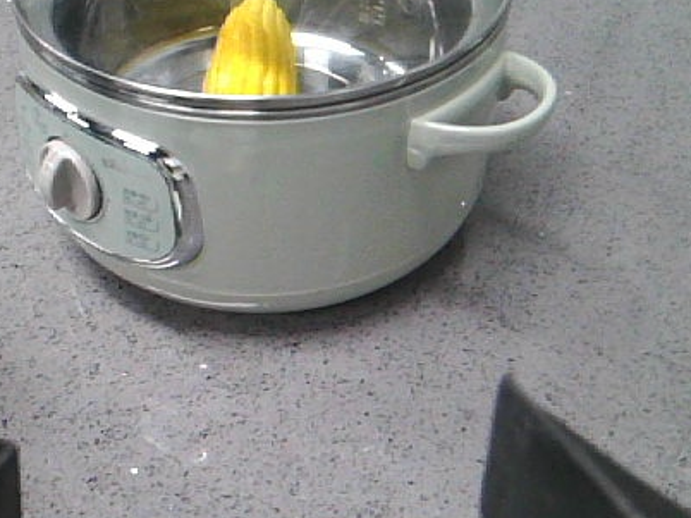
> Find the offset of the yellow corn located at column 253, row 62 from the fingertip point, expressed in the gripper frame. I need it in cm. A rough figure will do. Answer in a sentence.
Seen from the gripper's frame, the fingertips reach the yellow corn located at column 253, row 62 by moving 1 centimeter to the right, 0 centimeters up and 33 centimeters forward.
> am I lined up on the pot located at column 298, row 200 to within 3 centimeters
no
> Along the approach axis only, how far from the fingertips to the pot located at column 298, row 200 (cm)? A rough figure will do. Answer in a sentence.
The axial distance from the jaws to the pot located at column 298, row 200 is 24 centimeters.
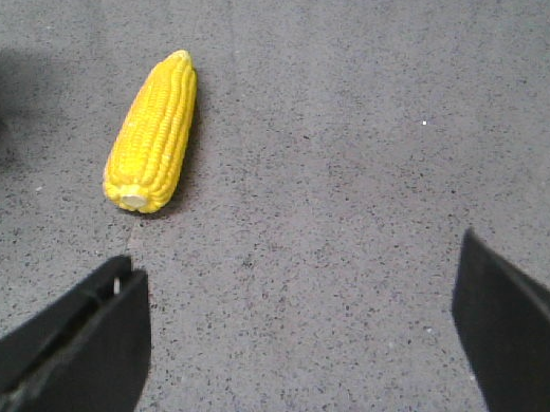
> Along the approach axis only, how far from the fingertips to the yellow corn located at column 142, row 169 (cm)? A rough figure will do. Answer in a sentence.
The axial distance from the jaws to the yellow corn located at column 142, row 169 is 23 centimeters.
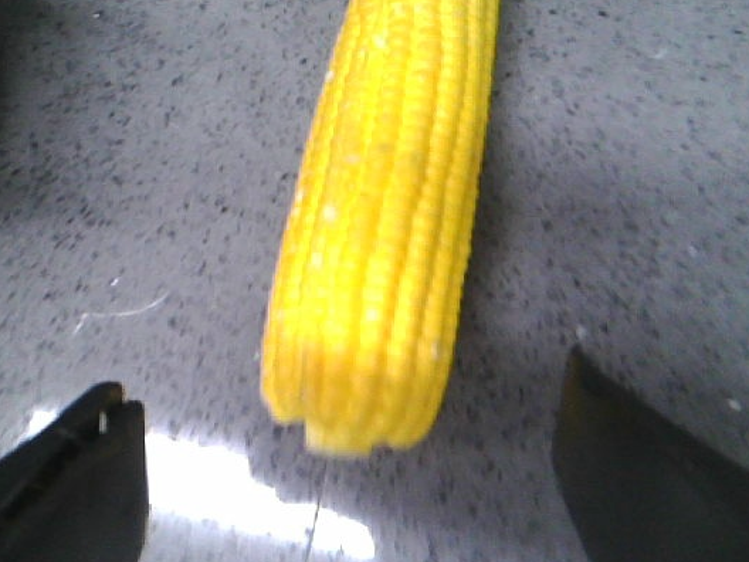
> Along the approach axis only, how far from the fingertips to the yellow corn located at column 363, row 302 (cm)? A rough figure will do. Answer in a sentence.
The axial distance from the jaws to the yellow corn located at column 363, row 302 is 6 centimeters.
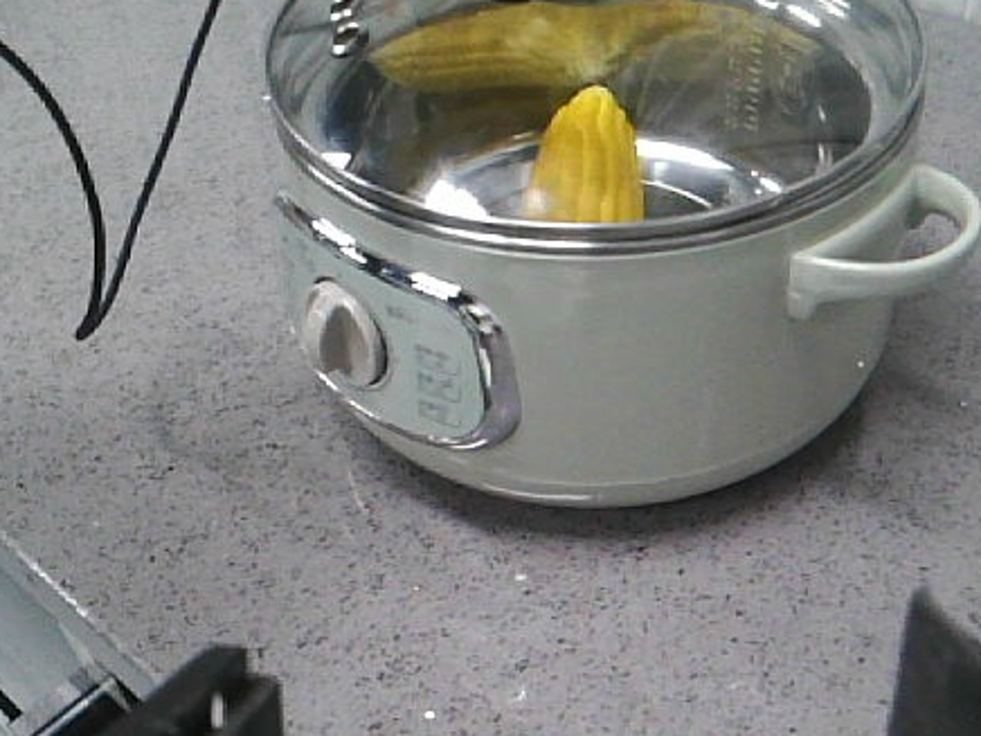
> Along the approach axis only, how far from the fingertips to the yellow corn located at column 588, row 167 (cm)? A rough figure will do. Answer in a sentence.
The axial distance from the jaws to the yellow corn located at column 588, row 167 is 34 centimeters.
